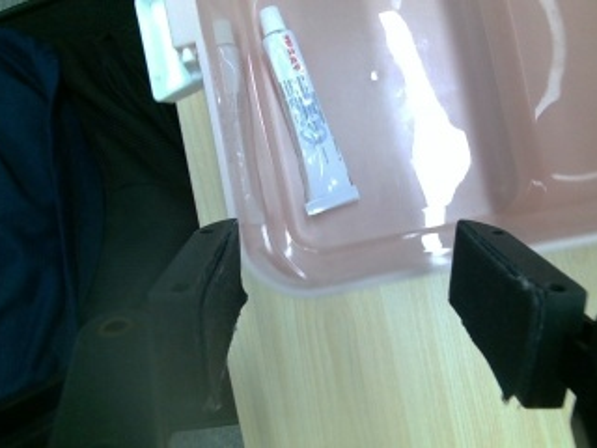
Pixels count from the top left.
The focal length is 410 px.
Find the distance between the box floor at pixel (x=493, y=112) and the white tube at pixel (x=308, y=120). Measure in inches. Approximately 4.5in.
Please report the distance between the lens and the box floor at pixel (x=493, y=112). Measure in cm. It's 24.7cm away.
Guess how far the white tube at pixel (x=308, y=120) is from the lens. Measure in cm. Roughly 24.4cm.
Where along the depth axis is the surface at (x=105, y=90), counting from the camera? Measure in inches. The surface at (x=105, y=90) sits about 13.7in away.
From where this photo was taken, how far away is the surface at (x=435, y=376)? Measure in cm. 25.7cm, roughly.
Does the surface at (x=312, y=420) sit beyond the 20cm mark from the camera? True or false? true
